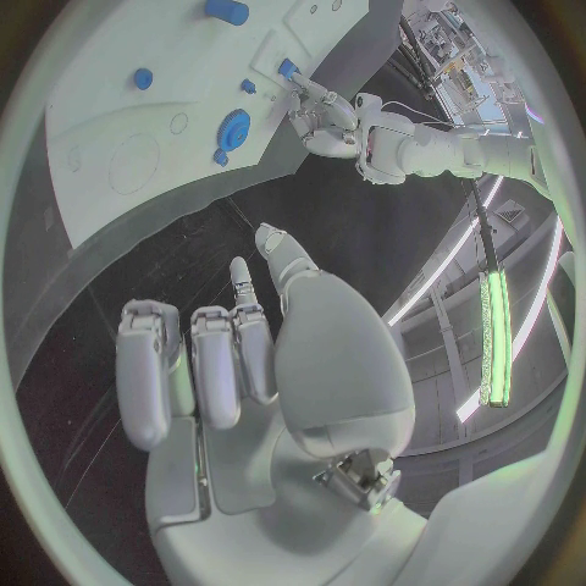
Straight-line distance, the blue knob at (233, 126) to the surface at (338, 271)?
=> Approximately 1.034 meters
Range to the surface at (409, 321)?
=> Approximately 2.321 meters
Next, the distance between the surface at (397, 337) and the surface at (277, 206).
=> Approximately 2.389 meters
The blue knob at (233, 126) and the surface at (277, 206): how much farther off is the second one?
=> Approximately 0.776 meters
